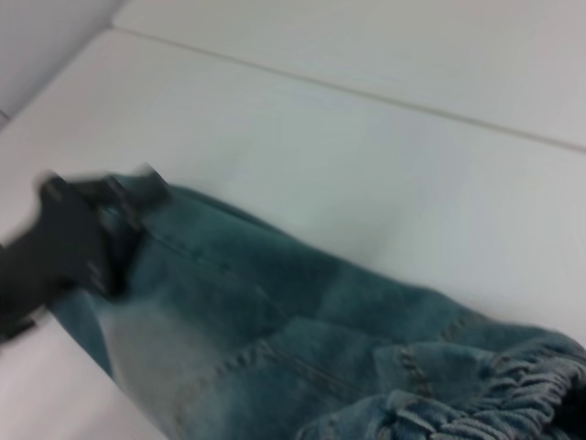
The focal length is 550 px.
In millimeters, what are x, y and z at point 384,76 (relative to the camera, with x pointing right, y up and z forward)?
(78, 133, 512)

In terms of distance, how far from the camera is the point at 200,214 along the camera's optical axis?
0.476 m

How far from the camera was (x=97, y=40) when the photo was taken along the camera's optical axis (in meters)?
0.780

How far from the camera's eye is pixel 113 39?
761 mm

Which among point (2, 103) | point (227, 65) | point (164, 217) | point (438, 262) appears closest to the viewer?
point (438, 262)

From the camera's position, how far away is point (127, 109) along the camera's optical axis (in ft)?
2.143

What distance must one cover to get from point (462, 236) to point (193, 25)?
473 millimetres

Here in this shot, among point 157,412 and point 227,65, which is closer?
point 157,412

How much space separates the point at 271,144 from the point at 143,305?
189 mm

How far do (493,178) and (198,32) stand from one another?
435 millimetres

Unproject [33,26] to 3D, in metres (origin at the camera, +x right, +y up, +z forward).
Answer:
(-0.363, 0.267, 0.765)

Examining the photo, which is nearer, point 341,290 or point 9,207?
point 341,290

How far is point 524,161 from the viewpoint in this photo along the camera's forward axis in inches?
15.90

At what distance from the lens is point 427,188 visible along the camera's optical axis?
0.424 metres

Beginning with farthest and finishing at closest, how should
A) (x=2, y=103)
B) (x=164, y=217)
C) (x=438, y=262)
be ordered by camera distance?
(x=2, y=103)
(x=164, y=217)
(x=438, y=262)

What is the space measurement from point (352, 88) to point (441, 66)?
0.267ft

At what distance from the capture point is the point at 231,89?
1.956 ft

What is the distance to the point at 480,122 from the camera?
1.440ft

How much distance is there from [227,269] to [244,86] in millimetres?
242

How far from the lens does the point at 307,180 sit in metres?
0.479

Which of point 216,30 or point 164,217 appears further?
point 216,30

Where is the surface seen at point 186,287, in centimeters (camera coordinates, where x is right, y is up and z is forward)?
(-8.8, -5.2, 43.4)

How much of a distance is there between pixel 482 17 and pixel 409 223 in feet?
0.725
